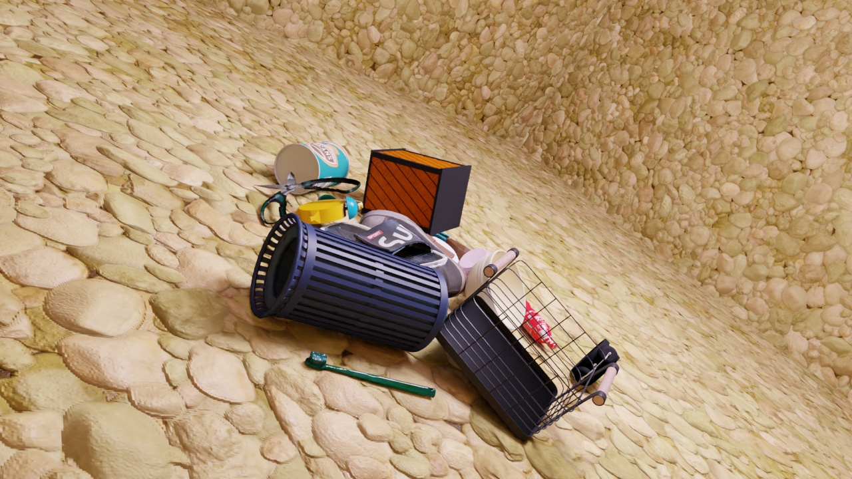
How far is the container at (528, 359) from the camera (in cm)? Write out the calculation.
Edge pixels: (485, 279), (602, 405)
Physical size across the line of sight ≈ 25.3 cm
Apparent size = √((602 - 485)² + (405 - 279)²) = 172 px
Focal length ≈ 610 px
Depth = focal length · physical size / apparent size = 610 · 25.3 / 172 = 89.7 cm
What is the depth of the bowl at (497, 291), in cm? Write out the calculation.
Edge pixels: (510, 250), (511, 330)
Physical size across the line of sight ≈ 15.1 cm
Apparent size = √((511 - 510)² + (330 - 250)²) = 80 px
Depth = focal length · physical size / apparent size = 610 · 15.1 / 80 = 115.1 cm
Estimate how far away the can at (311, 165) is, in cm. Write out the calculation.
Edge pixels: (273, 164), (349, 160)
Physical size across the line of sight ≈ 15.6 cm
Apparent size = √((349 - 273)² + (164 - 160)²) = 76 px
Depth = focal length · physical size / apparent size = 610 · 15.6 / 76 = 125.2 cm
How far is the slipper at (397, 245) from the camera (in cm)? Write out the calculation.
Edge pixels: (333, 223), (446, 263)
Physical size across the line of sight ≈ 20.0 cm
Apparent size = √((446 - 333)² + (263 - 223)²) = 120 px
Depth = focal length · physical size / apparent size = 610 · 20.0 / 120 = 101.7 cm
